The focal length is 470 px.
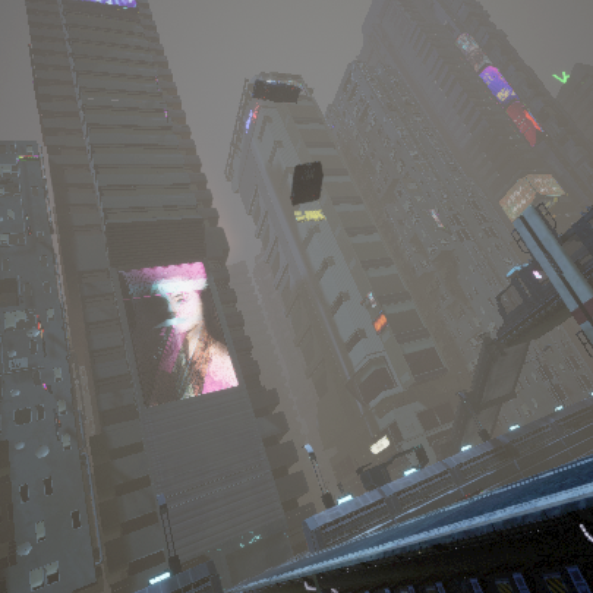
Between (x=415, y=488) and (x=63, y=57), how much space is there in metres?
69.8

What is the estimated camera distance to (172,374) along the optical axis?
211ft

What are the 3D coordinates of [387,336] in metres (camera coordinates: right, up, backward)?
(12.36, -5.22, -61.46)

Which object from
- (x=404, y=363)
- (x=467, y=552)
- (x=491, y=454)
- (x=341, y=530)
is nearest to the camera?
(x=467, y=552)

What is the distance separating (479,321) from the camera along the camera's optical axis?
72.6 meters

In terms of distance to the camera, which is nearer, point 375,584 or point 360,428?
point 375,584

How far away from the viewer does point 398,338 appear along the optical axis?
60.5 m

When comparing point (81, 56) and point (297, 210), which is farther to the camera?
point (297, 210)

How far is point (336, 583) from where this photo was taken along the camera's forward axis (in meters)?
14.8

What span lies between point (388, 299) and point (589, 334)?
34.7m

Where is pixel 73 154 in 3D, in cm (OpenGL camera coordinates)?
(-2590, 1698, -5918)

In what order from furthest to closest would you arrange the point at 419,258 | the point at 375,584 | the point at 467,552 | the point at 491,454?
the point at 419,258 → the point at 491,454 → the point at 375,584 → the point at 467,552

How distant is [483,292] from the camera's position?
66953 mm

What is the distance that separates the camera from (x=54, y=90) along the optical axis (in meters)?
63.1

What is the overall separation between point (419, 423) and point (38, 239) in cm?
4682

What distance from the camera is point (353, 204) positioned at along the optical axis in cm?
7189

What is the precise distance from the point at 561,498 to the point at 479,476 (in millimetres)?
32201

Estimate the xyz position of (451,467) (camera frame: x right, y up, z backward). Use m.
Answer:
(12.14, -13.23, -35.36)

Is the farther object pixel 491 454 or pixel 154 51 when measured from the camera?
pixel 154 51

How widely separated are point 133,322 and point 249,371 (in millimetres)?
23786

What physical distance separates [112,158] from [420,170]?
158 ft

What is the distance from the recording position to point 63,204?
54.6 meters

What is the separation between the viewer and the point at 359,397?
6576cm
